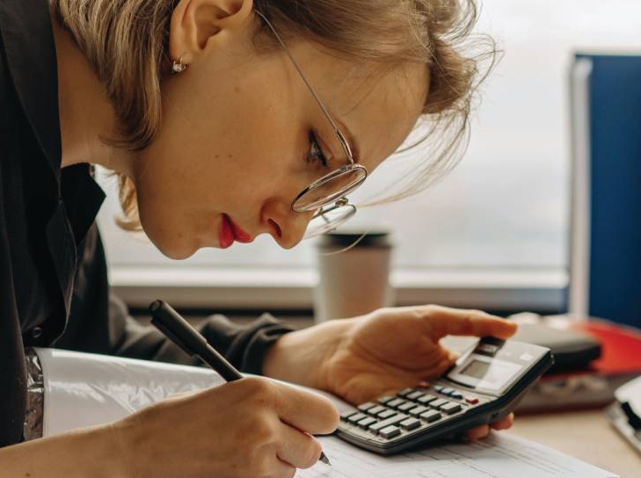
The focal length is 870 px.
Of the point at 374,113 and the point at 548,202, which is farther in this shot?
the point at 548,202

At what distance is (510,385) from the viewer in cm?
73

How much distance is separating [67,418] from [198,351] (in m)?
0.12

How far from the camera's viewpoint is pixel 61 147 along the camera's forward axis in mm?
687

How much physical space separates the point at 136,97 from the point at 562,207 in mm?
987

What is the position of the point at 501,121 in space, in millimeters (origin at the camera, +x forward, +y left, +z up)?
(1446, -302, 195)

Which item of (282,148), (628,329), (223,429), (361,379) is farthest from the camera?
(628,329)

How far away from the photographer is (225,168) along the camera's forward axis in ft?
2.31

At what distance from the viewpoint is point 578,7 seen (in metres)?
1.40

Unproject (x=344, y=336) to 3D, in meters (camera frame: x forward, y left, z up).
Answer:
(0.89, -0.02, -0.10)

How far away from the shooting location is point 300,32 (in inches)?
26.8

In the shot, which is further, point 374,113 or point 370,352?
point 370,352

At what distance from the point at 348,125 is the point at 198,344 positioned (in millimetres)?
213

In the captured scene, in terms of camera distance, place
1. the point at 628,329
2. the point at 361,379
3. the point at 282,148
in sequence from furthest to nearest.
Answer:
1. the point at 628,329
2. the point at 361,379
3. the point at 282,148

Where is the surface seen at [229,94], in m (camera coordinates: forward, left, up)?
(0.68, 0.07, 0.11)

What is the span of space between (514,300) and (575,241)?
186mm

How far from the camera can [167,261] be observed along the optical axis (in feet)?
5.05

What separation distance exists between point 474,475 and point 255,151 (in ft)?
0.97

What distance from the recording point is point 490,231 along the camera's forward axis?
150 cm

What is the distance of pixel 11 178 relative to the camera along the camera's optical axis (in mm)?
653

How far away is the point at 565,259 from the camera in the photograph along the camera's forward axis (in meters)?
1.42

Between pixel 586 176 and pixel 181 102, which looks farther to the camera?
pixel 586 176

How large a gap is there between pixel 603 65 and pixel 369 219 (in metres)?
0.45
